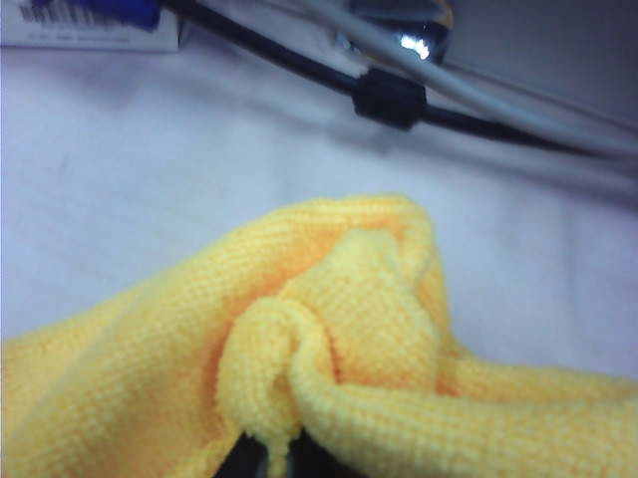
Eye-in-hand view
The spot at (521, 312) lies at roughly 5.4 in from the camera.
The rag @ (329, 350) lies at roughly 3.8 in from the camera.
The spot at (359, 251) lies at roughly 4.2 in from the camera.
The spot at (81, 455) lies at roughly 3.5 in from the camera.
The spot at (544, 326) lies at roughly 5.4 in from the camera.
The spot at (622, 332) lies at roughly 5.6 in from the camera.
